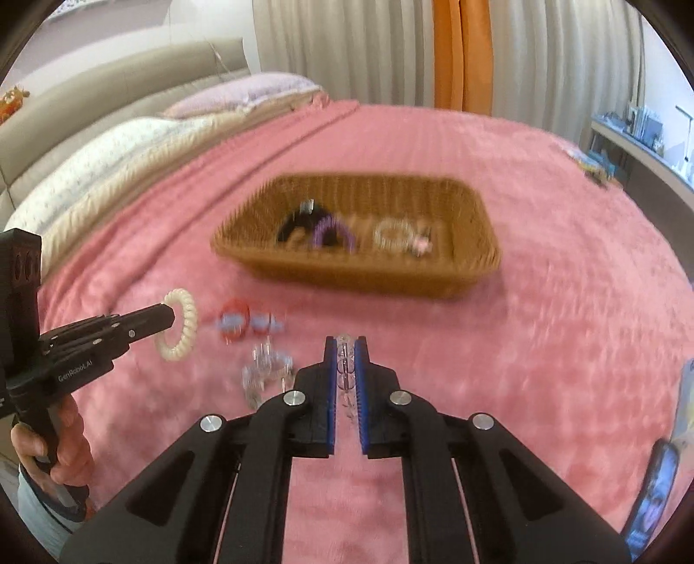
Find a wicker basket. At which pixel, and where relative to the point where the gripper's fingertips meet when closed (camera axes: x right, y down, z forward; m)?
(473,217), offset (0.140, -0.108, 0.138)

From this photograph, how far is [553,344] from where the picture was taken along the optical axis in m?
0.20

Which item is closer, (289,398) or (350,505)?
(289,398)

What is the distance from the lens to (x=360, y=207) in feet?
1.19

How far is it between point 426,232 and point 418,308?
0.386ft

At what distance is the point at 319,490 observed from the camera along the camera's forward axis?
0.14m

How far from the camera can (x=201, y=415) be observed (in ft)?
0.60

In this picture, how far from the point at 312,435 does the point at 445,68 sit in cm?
206.7

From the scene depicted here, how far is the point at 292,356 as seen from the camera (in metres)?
0.22

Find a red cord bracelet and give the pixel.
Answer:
[236, 319]

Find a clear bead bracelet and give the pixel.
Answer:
(345,368)

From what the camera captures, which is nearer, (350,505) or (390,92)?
(350,505)

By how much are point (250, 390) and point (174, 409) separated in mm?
80

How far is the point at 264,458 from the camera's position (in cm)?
5.1

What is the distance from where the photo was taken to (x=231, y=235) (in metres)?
0.28

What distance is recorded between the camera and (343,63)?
1.48 meters

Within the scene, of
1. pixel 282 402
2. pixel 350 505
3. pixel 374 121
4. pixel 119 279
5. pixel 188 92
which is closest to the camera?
pixel 282 402

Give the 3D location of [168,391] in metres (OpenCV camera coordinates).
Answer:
(-0.169, 0.104, 0.197)

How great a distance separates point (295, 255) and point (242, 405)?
135 mm

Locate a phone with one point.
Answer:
[658,490]

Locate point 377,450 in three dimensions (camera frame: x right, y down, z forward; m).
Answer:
(0.008, 0.046, 0.063)
